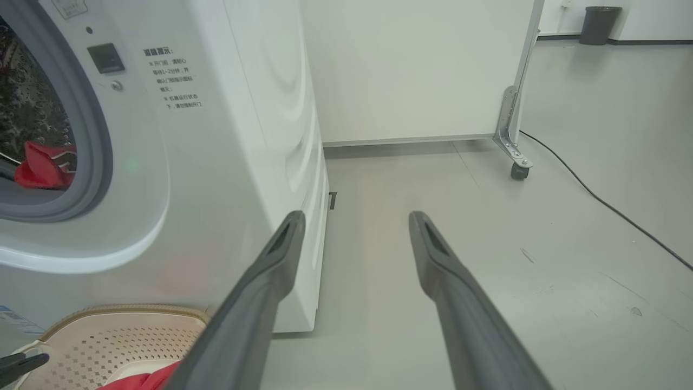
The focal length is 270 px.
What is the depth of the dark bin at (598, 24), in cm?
195.5
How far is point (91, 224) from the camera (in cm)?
29.8
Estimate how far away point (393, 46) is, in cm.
68.4
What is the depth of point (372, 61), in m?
0.707
